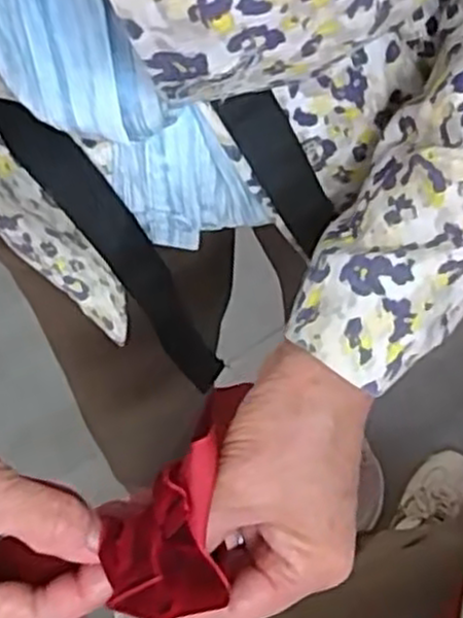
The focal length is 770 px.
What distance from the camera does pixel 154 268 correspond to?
0.405 metres

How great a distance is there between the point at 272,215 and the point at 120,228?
2.83 inches

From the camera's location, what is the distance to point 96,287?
46.3cm

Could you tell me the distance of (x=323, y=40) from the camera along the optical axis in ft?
0.818

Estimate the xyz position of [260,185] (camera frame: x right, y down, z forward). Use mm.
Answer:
(14, -55, 354)

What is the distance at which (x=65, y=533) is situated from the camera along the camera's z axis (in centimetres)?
27.4

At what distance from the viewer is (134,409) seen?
633 millimetres

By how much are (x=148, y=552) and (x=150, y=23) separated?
0.174 metres

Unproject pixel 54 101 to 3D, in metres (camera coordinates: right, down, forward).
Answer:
(-0.056, -0.067, 0.263)

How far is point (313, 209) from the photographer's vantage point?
376 millimetres

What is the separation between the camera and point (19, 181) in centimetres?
38.4

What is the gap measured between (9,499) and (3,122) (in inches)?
6.71

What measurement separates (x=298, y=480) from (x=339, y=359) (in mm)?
47

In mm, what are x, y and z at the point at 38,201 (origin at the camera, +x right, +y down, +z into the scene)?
(-92, -51, 393)

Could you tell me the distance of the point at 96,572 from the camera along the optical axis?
0.920ft

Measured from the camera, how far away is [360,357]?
0.282 m
